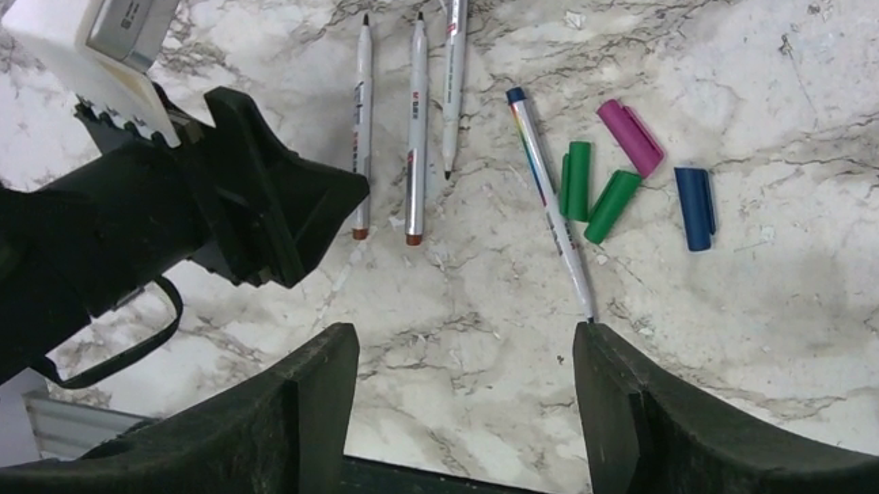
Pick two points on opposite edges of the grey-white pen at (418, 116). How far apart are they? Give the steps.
Real size ≈ 13.1 cm
Endpoints: (414, 245), (422, 14)
Size in the image = √((422 − 414)² + (245 − 14)²) = 231 px
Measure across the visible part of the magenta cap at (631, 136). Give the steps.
Real size ≈ 4.0 cm
Endpoints: (606, 101), (654, 167)
Size in the image = √((654 − 606)² + (167 − 101)²) = 82 px
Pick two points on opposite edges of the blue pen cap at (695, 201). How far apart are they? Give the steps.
Real size ≈ 4.0 cm
Endpoints: (690, 168), (703, 250)
Size in the image = √((703 − 690)² + (250 − 168)²) = 83 px
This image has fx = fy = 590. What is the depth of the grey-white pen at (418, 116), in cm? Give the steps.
Distance from the camera = focal length × real size ÷ size in the image = 590 × 13.1 ÷ 231 = 33.5 cm
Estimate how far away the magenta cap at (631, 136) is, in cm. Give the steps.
Distance from the camera = focal length × real size ÷ size in the image = 590 × 4.0 ÷ 82 = 28.8 cm
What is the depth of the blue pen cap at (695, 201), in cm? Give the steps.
Distance from the camera = focal length × real size ÷ size in the image = 590 × 4.0 ÷ 83 = 28.4 cm
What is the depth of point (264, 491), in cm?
8.7
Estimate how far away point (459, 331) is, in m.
0.370
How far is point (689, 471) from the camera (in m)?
0.069
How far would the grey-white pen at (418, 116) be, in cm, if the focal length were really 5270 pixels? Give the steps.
Distance from the camera = focal length × real size ÷ size in the image = 5270 × 13.1 ÷ 231 = 298.9 cm
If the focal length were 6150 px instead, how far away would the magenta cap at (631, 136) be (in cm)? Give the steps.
Distance from the camera = focal length × real size ÷ size in the image = 6150 × 4.0 ÷ 82 = 300.0 cm
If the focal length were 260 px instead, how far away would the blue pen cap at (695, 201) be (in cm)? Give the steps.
Distance from the camera = focal length × real size ÷ size in the image = 260 × 4.0 ÷ 83 = 12.5 cm
